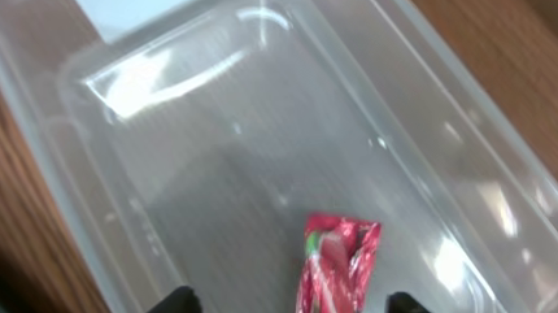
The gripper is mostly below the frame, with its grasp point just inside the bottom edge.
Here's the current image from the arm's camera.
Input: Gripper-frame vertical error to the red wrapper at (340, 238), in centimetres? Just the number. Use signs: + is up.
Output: -8.5
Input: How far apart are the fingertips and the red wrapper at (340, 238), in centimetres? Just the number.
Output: 16.7
